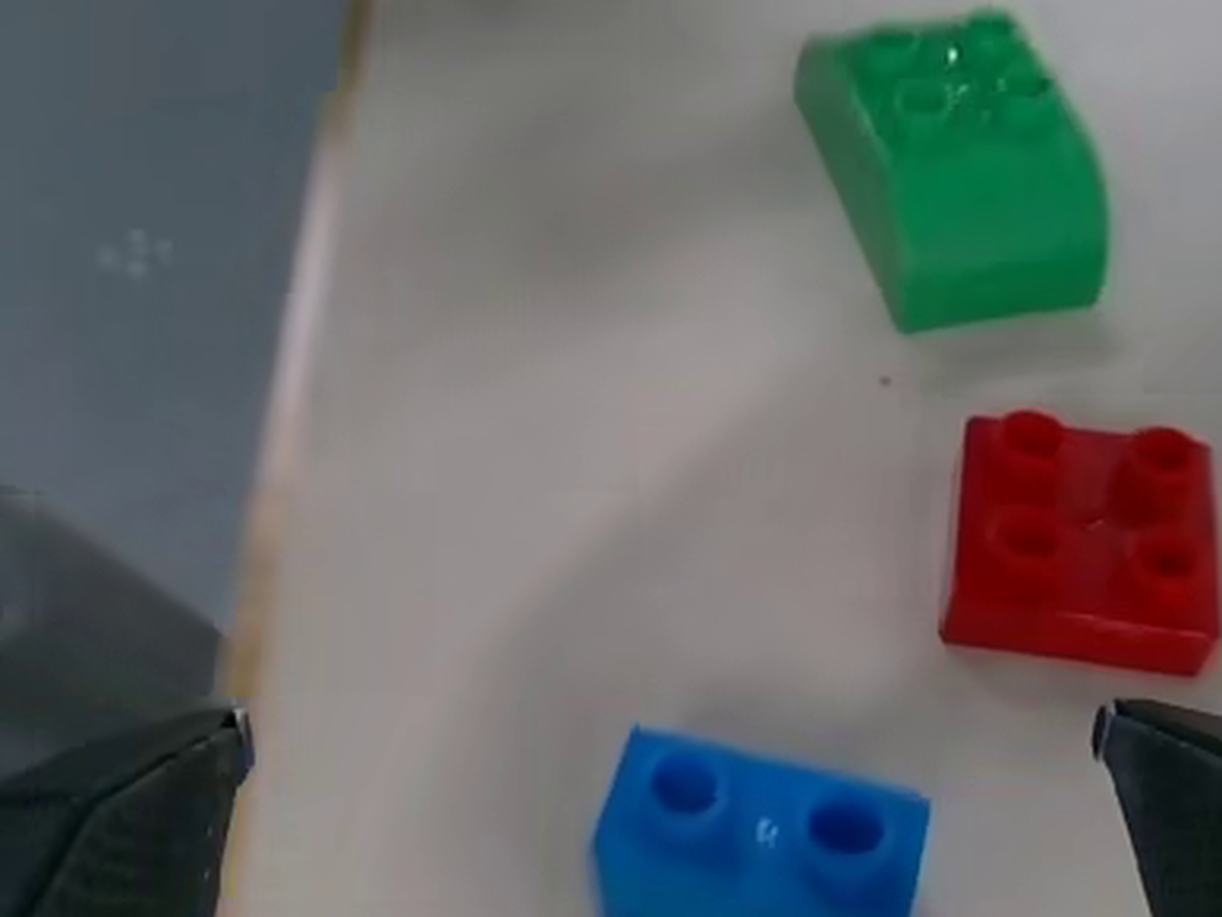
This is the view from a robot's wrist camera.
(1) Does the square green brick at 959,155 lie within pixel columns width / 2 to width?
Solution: Yes
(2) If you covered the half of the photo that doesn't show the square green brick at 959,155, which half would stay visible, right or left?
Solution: Right
